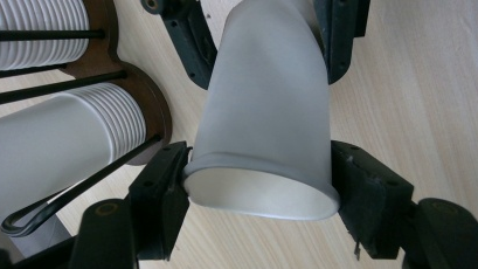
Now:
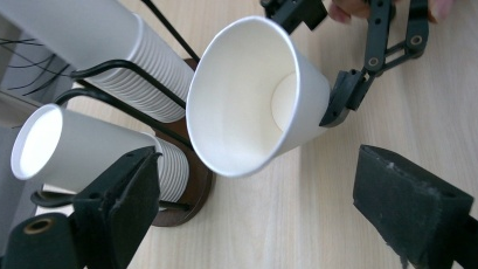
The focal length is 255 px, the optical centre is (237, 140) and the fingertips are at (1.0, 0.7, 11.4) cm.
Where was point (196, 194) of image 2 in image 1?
[159, 121]
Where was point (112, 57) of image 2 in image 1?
out of view
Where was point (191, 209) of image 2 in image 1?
[163, 137]
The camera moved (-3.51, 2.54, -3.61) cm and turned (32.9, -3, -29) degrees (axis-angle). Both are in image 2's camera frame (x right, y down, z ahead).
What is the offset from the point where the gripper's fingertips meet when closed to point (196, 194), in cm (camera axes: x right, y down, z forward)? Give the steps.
Match in image 1: (159, 121)
Lens distortion: small
Without the rotation = (159, 121) rotated by (-32.9, 3, 29) degrees = (149, 233)
Parallax in x = 149 − 196 = -47 px
Pixels from centre = 149 − 237 = -88 px
Depth = (focal length × move right − pixels from centre × move ahead) / parallax = (255 × (-3.51) − (-88) × (-3.61)) / (-47) = (-895.05 − 317.68) / (-47) = -1212.73 / (-47) = 25.8 cm
Right of the camera = (x − centre x) × depth / focal length = (196 − 237) × 25.8 / 255 = -4.1 cm
Down from the camera = (y − centre y) × depth / focal length = (194 − 140) × 25.8 / 255 = 5.5 cm
From the fingertips = (right, down, depth) − fingertips = (-4.1, 5.5, 25.8) − (1.0, 0.7, 11.4) = (-5.1, 4.8, 14.4) cm
Is that point where the fingertips would close? no
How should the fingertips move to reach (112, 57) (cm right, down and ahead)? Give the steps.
Match in image 1: out of view, so can't triangulate
Estimated depth ≈ 20.3 cm
Right of the camera = (x − centre x) × depth / focal length = (112 − 237) × 20.3 / 255 = -10.0 cm
Down from the camera = (y − centre y) × depth / focal length = (57 − 140) × 20.3 / 255 = -6.6 cm
From the fingertips = (right, down, depth) − fingertips = (-10.0, -6.6, 20.3) − (1.0, 0.7, 11.4) = (-11.0, -7.3, 8.9) cm
Is that point where the fingertips would close? no
